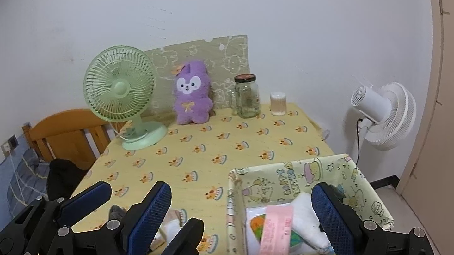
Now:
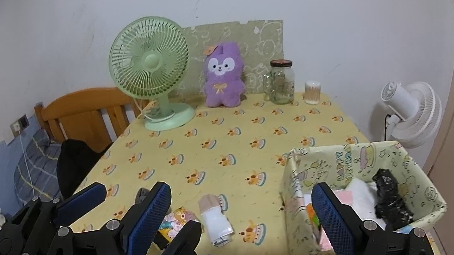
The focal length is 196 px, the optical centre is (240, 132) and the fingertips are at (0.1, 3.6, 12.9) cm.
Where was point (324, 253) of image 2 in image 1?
out of view
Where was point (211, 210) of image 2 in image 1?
[170, 223]
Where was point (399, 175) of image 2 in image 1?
[349, 188]
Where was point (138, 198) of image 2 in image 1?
[110, 214]
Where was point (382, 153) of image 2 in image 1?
[330, 167]
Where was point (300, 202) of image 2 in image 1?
[229, 219]
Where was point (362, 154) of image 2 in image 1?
[306, 170]
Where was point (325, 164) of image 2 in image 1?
[268, 181]
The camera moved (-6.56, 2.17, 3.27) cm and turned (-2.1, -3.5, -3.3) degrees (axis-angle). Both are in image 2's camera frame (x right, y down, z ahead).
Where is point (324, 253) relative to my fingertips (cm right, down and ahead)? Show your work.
Same point in image 1: out of view, so can't triangulate
Depth ≈ 12.6 cm
Right of the camera ≈ 6.9 cm
Down from the camera ≈ 10.0 cm
From the fingertips = (right, down, depth) - fingertips = (6.9, 10.0, 12.6) - (0.1, 3.6, 12.9) = (6.8, 6.4, -0.3) cm
Would the fingertips close on that exact spot? no
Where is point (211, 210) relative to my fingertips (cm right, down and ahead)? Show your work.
Same point in image 1: (170, 223)
Lens distortion: too large to triangulate
Depth ≈ 27.1 cm
Right of the camera ≈ -4.4 cm
Down from the camera ≈ 11.7 cm
From the fingertips = (right, down, depth) - fingertips = (-4.4, 11.7, 27.1) - (0.1, 3.6, 12.9) = (-4.5, 8.1, 14.2) cm
Would the fingertips close on that exact spot? no
